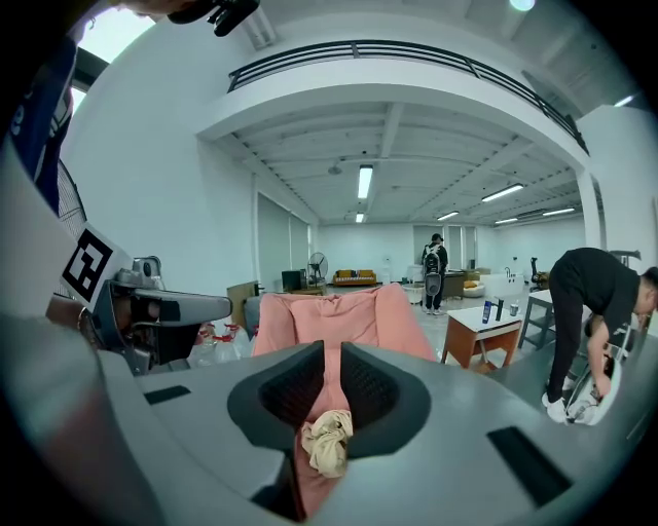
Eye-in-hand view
Question: how far past the point at <344, 331> is the point at <288, 195>, depth-wise
[meters]
Answer: Roughly 2.70 m.

Question: Is the point at <422, 180> or the point at <325, 395> the nearer one?
Answer: The point at <325, 395>.

Question: How far away from the viewer does the point at <271, 160> sit, in meters?
Answer: Roughly 2.22 m.

Question: Report the depth value at the point at <338, 263>. [meters]
Answer: Roughly 5.79 m.

Question: Looking at this photo, what's the depth of the point at <338, 178>, in meters?
Answer: Roughly 2.99 m.

